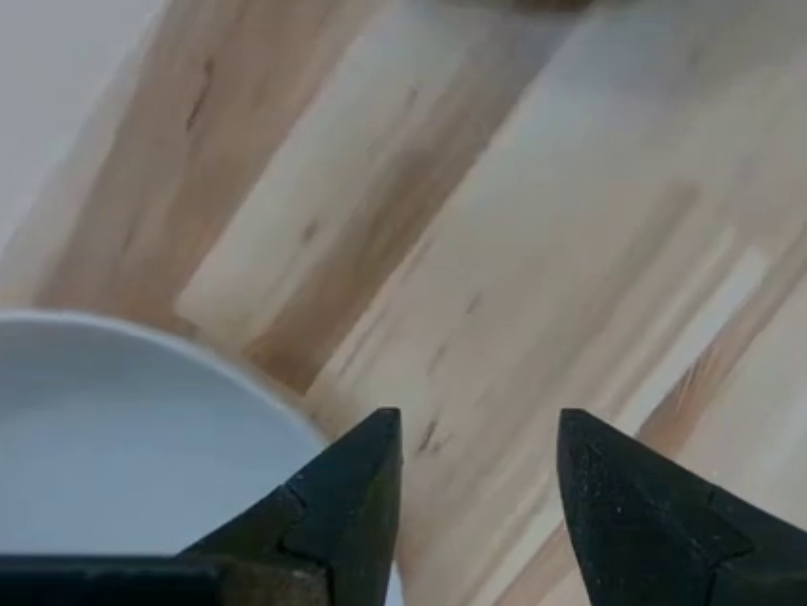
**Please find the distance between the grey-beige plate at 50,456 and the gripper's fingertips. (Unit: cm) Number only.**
13.8

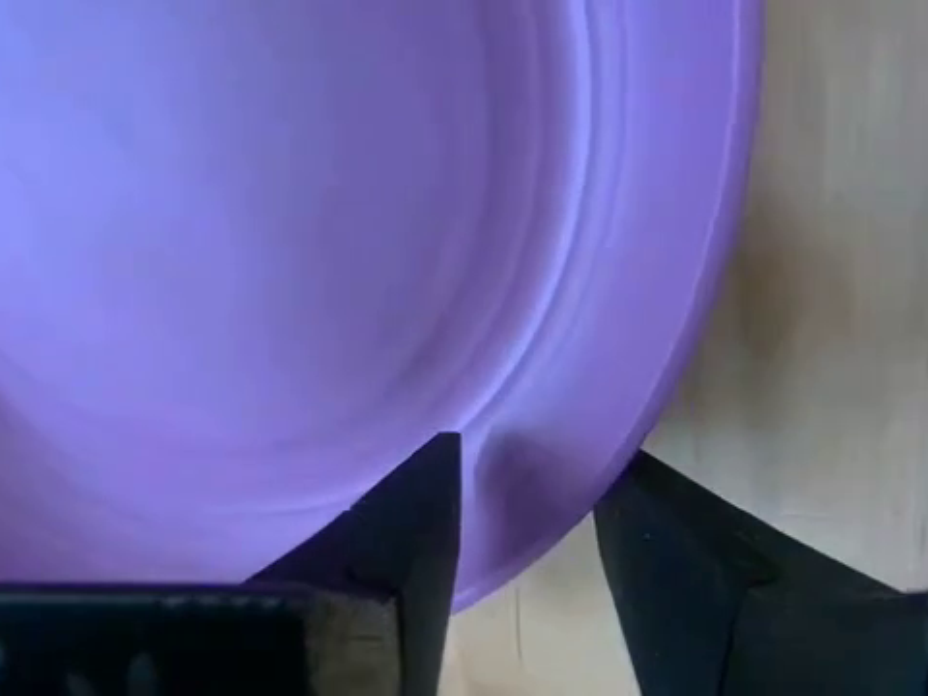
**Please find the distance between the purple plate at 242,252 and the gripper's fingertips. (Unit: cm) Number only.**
6.4

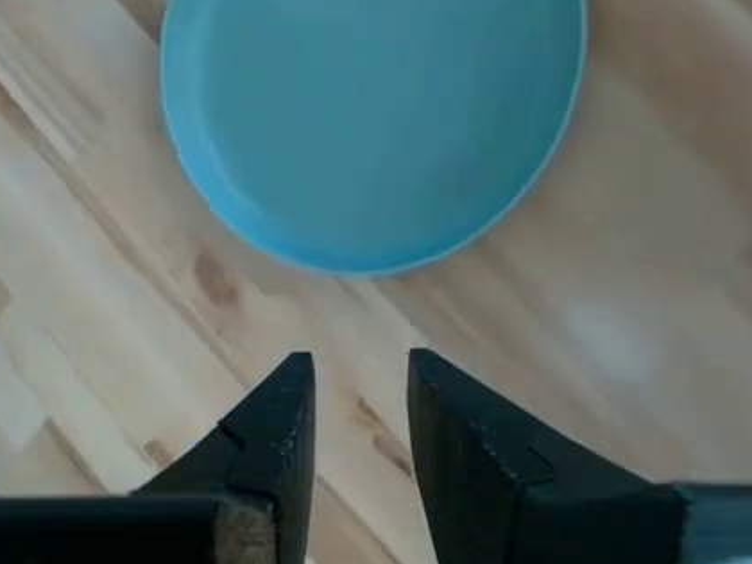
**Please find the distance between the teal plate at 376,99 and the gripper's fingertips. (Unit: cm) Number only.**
18.5

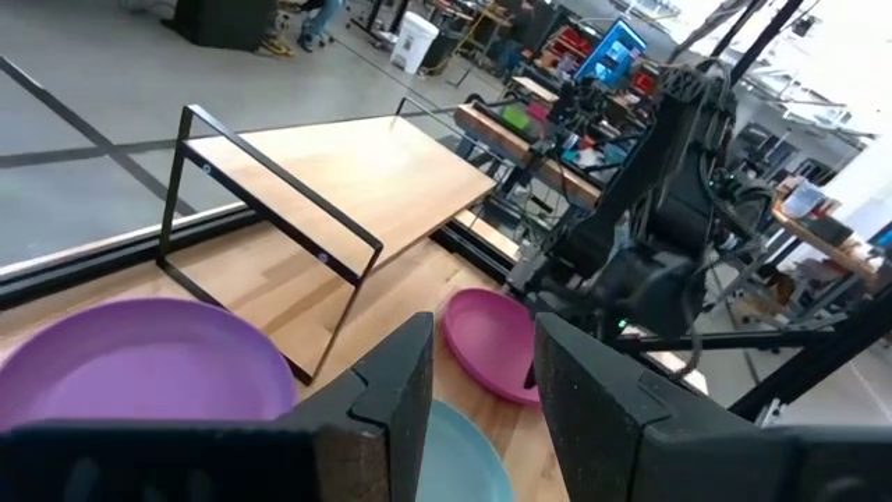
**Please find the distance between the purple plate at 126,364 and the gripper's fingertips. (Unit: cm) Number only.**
36.9

